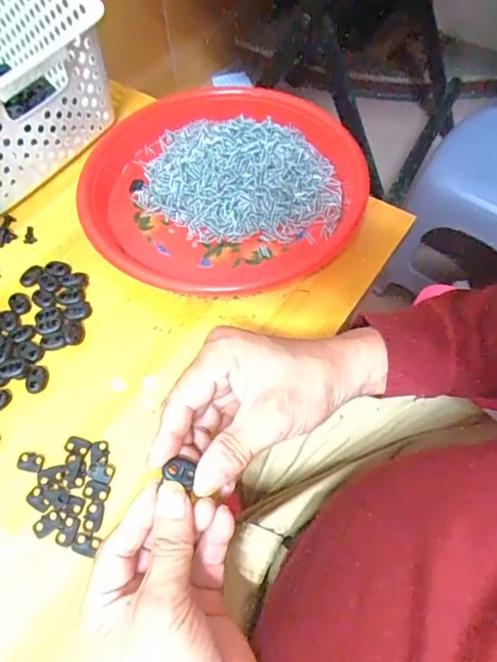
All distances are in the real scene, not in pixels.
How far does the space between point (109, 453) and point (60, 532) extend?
0.06 m

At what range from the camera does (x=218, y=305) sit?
397 millimetres

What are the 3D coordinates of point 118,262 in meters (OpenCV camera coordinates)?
(-0.105, -0.056, 0.388)

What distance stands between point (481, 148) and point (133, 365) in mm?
703

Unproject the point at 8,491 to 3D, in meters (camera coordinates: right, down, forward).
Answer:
(-0.163, 0.109, 0.327)

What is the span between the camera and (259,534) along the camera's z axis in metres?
0.34

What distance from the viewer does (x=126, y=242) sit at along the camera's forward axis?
1.406ft

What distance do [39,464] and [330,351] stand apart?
215mm

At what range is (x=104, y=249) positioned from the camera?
1.298ft

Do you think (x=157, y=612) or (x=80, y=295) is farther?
(x=80, y=295)

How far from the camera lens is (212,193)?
0.43m

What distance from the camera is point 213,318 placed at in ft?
1.28

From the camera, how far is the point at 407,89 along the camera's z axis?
118.1 centimetres

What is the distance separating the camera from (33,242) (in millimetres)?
433

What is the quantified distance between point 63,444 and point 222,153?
27.5cm

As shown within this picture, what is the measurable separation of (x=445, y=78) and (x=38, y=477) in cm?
120.6

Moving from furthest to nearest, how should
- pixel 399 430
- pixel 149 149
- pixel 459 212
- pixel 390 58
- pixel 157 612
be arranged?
pixel 390 58, pixel 459 212, pixel 149 149, pixel 399 430, pixel 157 612

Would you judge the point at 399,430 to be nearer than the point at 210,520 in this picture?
No

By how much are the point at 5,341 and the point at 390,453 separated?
1.041 ft

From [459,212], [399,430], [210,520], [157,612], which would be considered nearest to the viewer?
[157,612]

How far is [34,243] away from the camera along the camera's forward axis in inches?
17.01

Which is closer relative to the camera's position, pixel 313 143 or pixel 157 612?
pixel 157 612

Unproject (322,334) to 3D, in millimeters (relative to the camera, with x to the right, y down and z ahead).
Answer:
(59, 3, 381)
